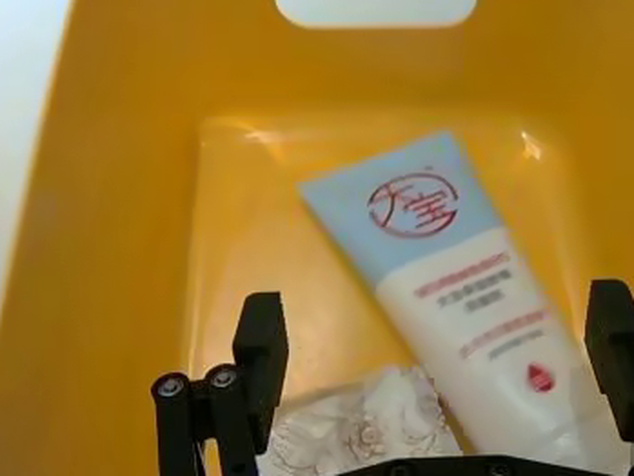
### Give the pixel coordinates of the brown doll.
I can't see the brown doll here.

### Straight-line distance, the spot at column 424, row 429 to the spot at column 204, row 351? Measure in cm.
9.7 cm.

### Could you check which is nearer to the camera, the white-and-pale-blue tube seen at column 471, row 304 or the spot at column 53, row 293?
The spot at column 53, row 293.

